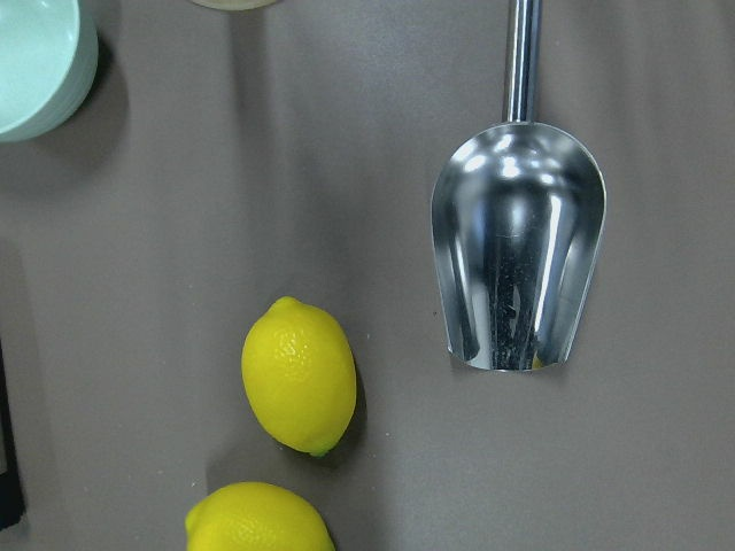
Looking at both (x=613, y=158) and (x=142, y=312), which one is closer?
(x=613, y=158)

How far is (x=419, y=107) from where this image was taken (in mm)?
350

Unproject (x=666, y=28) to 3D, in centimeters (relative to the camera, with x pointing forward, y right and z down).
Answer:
(33.4, 18.8, -15.6)

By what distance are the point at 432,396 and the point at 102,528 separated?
24.3 centimetres

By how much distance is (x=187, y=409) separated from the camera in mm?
359

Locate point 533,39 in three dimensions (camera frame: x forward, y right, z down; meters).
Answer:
(0.294, 0.091, -0.130)

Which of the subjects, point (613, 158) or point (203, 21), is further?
point (203, 21)

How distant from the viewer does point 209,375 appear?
35.8cm

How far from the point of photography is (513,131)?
0.293 m

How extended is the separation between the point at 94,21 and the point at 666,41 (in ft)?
1.277

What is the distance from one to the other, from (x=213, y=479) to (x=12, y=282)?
0.200 m

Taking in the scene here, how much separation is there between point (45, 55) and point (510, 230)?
0.348 m

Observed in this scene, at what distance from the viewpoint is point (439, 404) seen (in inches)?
13.40

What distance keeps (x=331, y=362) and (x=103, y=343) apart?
6.99 inches

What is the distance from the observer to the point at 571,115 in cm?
33.9

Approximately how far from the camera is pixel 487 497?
1.098 feet

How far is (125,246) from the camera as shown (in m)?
0.369

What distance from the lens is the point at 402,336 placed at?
1.131 feet

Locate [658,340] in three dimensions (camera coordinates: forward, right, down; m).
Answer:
(0.327, 0.179, 0.041)

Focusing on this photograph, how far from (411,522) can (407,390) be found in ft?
0.274

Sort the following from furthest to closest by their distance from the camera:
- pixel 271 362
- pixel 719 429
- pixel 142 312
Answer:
pixel 142 312, pixel 719 429, pixel 271 362

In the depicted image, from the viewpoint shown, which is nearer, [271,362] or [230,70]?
[271,362]

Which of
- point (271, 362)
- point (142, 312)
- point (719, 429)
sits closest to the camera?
point (271, 362)
